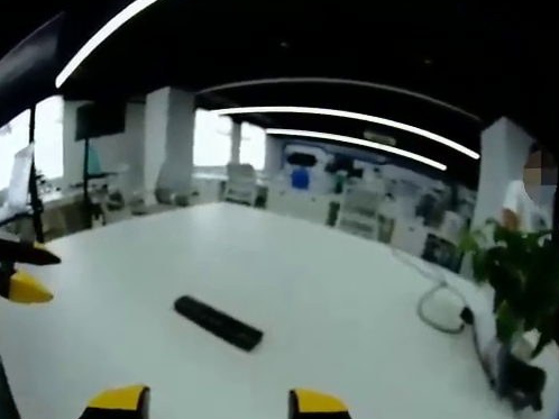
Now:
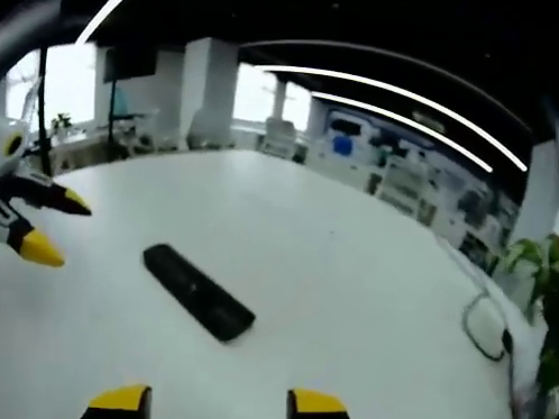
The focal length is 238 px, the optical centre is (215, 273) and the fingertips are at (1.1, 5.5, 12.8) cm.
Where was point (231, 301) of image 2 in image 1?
[235, 322]
